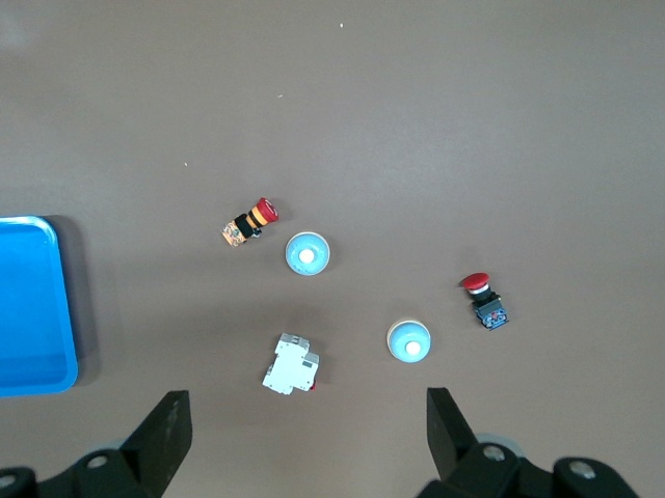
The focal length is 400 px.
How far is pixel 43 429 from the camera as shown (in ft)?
2.070

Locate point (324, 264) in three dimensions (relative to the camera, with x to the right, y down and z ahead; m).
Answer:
(-0.014, 0.019, 0.565)

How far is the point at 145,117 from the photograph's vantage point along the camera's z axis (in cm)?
56.6

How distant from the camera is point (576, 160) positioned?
1.860 feet

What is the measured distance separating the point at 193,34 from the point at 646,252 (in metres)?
0.718

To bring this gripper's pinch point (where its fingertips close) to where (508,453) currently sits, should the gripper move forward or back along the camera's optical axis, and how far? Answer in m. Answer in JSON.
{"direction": "back", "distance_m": 0.061}

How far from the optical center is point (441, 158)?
569 millimetres

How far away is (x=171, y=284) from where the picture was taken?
59.9cm

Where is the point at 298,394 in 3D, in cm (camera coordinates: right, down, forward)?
(-5.6, 22.3, 62.0)

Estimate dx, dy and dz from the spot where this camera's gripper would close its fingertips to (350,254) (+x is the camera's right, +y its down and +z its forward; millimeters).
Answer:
(34, -54, 427)

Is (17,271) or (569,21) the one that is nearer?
(569,21)

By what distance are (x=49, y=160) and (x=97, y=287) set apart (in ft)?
0.645

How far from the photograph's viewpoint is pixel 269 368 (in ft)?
1.917

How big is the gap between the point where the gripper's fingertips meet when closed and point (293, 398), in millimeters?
491

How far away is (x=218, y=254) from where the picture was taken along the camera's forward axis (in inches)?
23.31

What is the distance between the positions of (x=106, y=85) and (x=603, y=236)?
743 mm

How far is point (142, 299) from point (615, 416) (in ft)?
2.453

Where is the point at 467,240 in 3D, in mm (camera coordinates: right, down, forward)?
(192, -15, 585)

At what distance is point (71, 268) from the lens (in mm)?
597

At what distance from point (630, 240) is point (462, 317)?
267mm

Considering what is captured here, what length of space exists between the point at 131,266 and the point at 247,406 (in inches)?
10.91

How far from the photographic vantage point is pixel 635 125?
22.02 inches

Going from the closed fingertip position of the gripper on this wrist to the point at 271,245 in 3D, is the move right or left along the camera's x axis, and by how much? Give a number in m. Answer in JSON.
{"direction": "left", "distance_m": 0.082}

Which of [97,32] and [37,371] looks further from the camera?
[37,371]
